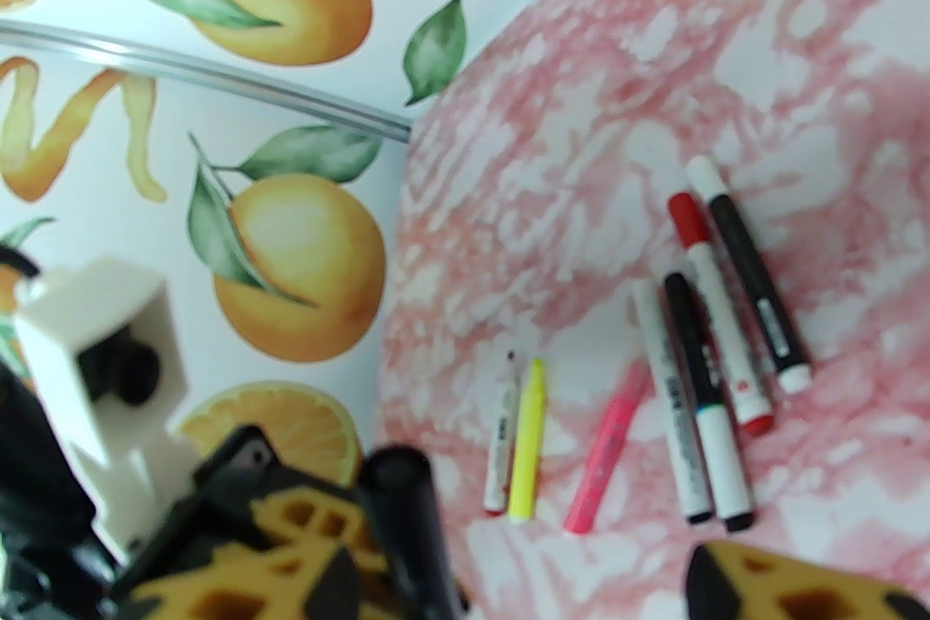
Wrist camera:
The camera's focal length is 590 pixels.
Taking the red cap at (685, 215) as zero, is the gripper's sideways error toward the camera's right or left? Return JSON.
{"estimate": "left"}
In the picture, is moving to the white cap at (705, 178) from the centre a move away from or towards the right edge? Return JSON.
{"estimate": "towards"}
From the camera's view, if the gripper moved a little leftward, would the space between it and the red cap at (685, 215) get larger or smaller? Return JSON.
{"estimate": "larger"}
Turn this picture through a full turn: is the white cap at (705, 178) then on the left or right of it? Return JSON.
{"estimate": "right"}
